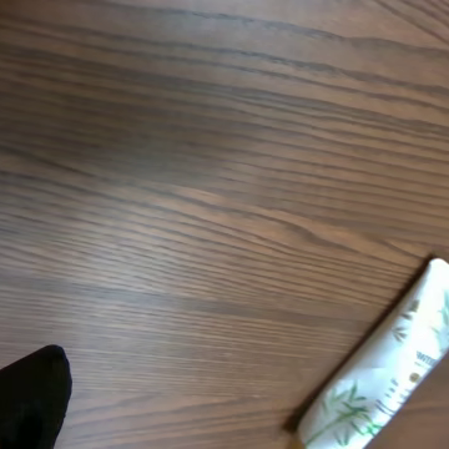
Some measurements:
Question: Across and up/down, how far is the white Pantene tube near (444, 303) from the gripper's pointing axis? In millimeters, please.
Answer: Right 133 millimeters, down 119 millimeters.

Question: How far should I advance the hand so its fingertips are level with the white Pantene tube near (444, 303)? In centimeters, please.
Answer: Roughly 18.3 centimeters.

